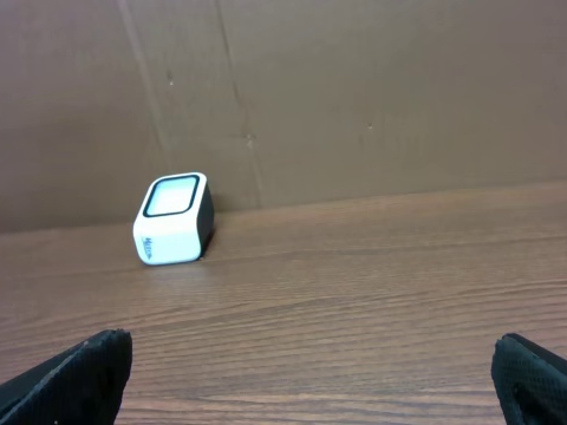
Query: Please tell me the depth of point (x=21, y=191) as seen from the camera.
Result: Approx. 0.732 m
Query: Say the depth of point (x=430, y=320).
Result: Approx. 0.347 m
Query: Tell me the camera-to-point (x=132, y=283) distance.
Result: Approx. 0.510 m
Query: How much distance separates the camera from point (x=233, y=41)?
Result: Approx. 0.556 m
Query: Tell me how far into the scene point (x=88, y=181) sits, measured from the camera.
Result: Approx. 0.699 m
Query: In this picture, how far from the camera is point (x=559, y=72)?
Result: Approx. 0.500 m
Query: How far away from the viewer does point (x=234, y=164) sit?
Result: Approx. 0.639 m
